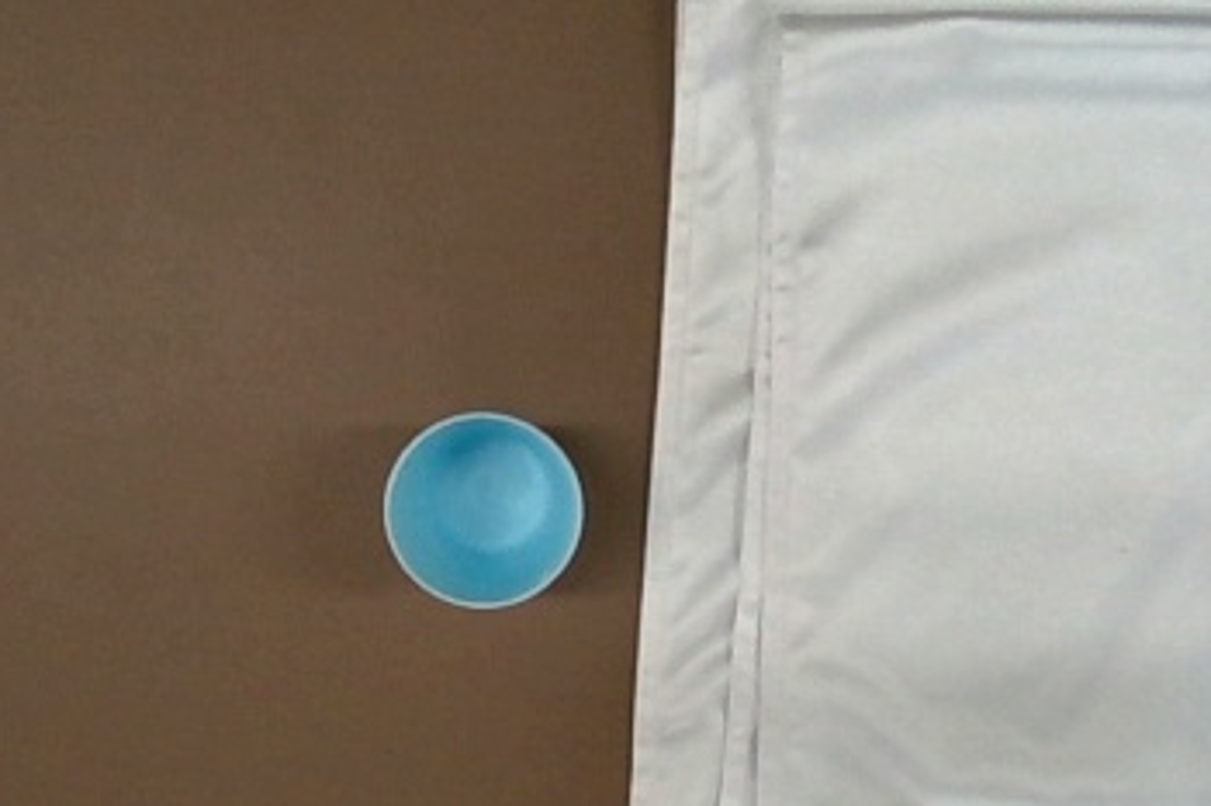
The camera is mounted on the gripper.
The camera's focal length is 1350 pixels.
**Question:** Tell me the distance from the camera to the blue cup.
**Answer:** Approximately 0.597 m.

**Question:** What's the minimum gripper opening that fits around the blue cup?
**Answer:** Approximately 0.084 m.

